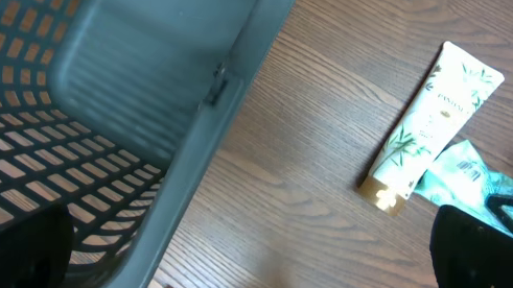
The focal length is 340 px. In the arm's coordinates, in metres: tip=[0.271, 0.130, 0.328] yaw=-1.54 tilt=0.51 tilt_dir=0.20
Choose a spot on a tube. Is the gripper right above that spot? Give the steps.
Tube: at (462, 81)
Where the gripper would land: (271, 144)
Offset right in the image ≈ 0.221 m
Offset up in the image ≈ 0.076 m
Image right, in the arm's axes = (cos(yaw), sin(yaw)) = (cos(-1.54), sin(-1.54)) = (0.031, -1.000)
Image up, in the arm's axes = (-sin(yaw), cos(yaw)) = (1.000, 0.031)
Move = offset right × image right + offset up × image up = 0.221 × (0.031, -1.000) + 0.076 × (1.000, 0.031) = (0.083, -0.219) m
Goal = tip + move = (0.271, 0.130) + (0.083, -0.219) = (0.354, -0.089) m
Length of the move = √(0.083² + (-0.219)²) = 0.234 m
Lined up (within 0.02 m)? 0.234 ≥ 0.02, so no
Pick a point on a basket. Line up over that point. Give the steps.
Basket: at (97, 19)
Where the gripper would land: (271, 144)
Offset right in the image ≈ -0.239 m
Offset up in the image ≈ 0.168 m
Image right, in the arm's axes = (cos(yaw), sin(yaw)) = (cos(-1.54), sin(-1.54)) = (0.031, -1.000)
Image up, in the arm's axes = (-sin(yaw), cos(yaw)) = (1.000, 0.031)
Move = offset right × image right + offset up × image up = -0.239 × (0.031, -1.000) + 0.168 × (1.000, 0.031) = (0.161, 0.244) m
Goal = tip + move = (0.271, 0.130) + (0.161, 0.244) = (0.432, 0.374) m
Length of the move = √(0.161² + 0.244²) = 0.292 m
Already lined up (within 0.02 m)? 0.292 ≥ 0.02, so no
